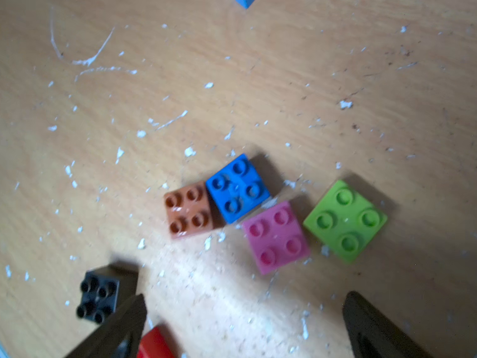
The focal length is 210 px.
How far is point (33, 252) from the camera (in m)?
0.197
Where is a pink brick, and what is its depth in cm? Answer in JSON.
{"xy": [276, 237], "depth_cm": 12.3}
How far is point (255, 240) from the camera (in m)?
0.126
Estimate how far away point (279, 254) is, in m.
0.122
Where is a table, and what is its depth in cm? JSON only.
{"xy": [33, 130], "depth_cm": 21.4}
